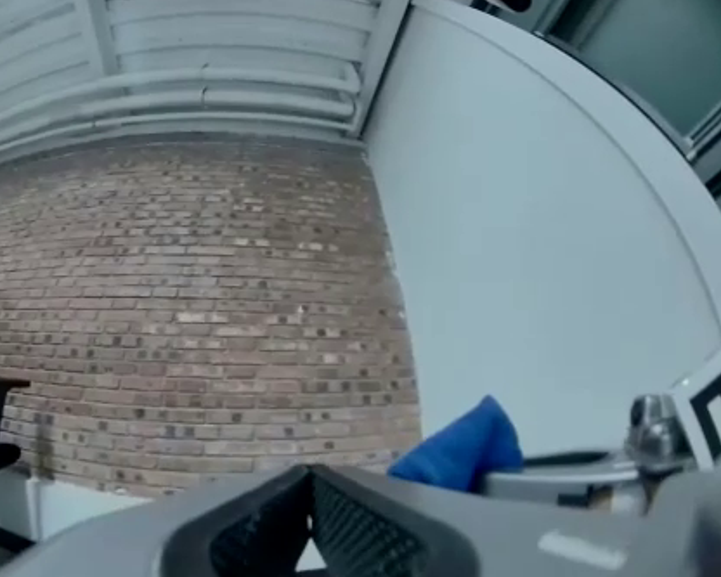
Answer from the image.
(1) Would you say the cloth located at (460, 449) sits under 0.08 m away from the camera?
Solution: nope
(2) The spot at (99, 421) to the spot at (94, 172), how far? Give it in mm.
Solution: 1466 mm
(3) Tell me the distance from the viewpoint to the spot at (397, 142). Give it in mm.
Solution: 1512 mm
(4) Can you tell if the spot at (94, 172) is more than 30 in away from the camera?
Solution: yep
